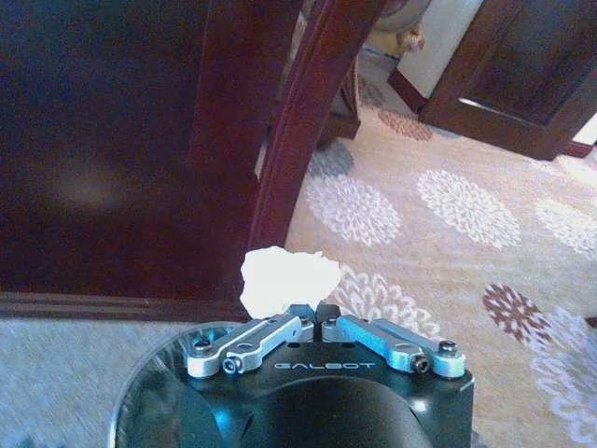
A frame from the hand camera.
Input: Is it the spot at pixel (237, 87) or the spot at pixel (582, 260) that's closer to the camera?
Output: spot at pixel (237, 87)
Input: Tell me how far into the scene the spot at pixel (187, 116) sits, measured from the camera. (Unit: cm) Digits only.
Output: 84.3
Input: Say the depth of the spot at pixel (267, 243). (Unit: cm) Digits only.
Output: 65.3
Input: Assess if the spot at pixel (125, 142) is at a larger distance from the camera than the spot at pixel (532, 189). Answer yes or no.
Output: No
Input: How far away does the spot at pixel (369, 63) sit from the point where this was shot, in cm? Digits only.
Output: 244.1
